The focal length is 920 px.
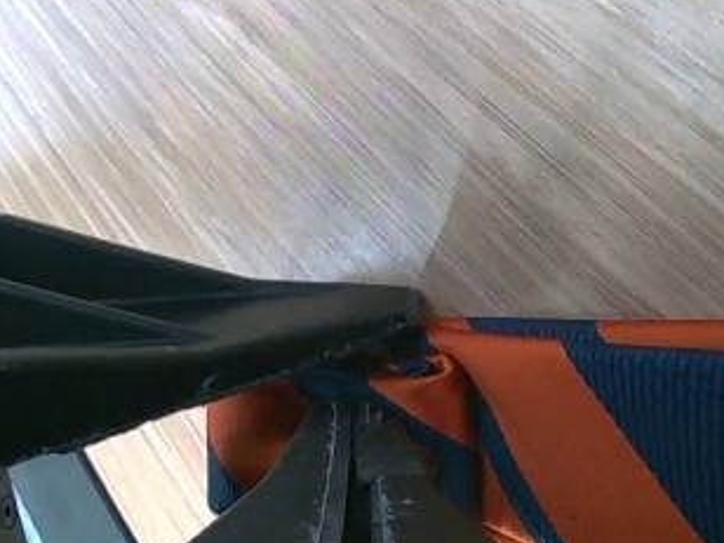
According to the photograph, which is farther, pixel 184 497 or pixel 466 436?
pixel 184 497

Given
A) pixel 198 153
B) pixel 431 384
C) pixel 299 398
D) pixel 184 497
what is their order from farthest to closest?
pixel 184 497
pixel 198 153
pixel 299 398
pixel 431 384

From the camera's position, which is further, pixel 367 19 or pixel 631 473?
pixel 367 19

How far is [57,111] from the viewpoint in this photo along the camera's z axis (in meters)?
0.274

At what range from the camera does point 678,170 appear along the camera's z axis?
0.354 feet

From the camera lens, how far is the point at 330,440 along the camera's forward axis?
120 mm

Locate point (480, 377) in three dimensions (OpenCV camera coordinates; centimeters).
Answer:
(1.8, 1.6, 14.0)

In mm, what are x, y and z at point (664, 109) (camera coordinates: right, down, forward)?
(35, -19, 107)

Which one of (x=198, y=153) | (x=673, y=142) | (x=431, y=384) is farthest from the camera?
(x=198, y=153)

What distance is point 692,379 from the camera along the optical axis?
11.0 cm

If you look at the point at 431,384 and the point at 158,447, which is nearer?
the point at 431,384

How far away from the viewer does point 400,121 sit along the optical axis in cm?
14.7

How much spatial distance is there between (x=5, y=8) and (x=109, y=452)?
151 millimetres

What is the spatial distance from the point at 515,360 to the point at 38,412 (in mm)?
66

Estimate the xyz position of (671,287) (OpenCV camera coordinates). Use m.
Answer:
(0.038, 0.002, 0.113)

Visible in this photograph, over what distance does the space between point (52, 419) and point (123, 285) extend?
0.047 metres

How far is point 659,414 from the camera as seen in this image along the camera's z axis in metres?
0.115

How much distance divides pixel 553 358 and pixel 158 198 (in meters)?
0.133

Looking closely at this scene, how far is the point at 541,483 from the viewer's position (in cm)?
13.4

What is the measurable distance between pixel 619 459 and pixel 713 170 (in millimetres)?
41

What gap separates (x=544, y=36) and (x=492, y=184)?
24mm

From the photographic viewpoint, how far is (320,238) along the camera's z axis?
175 millimetres

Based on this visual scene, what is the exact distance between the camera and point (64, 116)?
0.271 m
